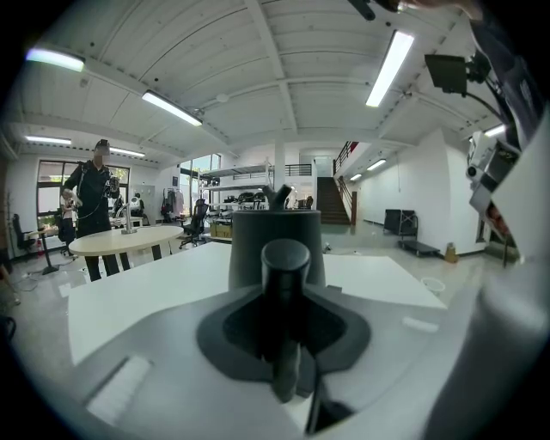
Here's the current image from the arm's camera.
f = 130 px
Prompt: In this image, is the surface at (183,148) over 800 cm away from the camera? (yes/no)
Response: no

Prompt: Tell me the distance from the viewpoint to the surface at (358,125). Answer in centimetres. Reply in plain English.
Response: The image puts the surface at (358,125) at a depth of 235 cm.

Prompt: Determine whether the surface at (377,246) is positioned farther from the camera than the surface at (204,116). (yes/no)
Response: yes

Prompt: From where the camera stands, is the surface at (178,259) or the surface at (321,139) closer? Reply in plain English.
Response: Looking at the surface at (178,259) and the surface at (321,139), what sits nearer the lens is the surface at (178,259).

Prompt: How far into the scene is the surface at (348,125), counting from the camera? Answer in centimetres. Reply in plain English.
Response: The distance between the lens and the surface at (348,125) is 240 cm.

